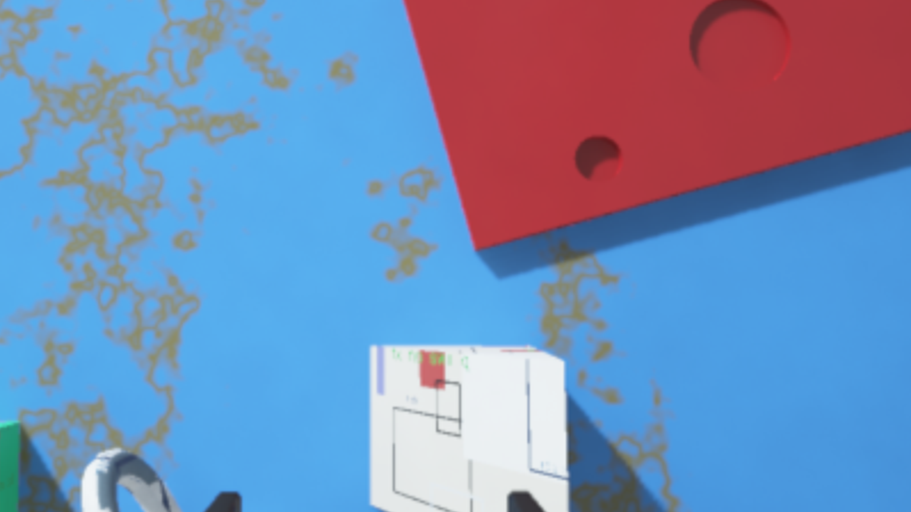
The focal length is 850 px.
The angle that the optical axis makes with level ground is 87 degrees.
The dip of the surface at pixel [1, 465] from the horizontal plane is 90 degrees.
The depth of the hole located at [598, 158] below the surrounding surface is 0.6 cm.
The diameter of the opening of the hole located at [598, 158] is 1.6 cm.
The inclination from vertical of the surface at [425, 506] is 34 degrees.
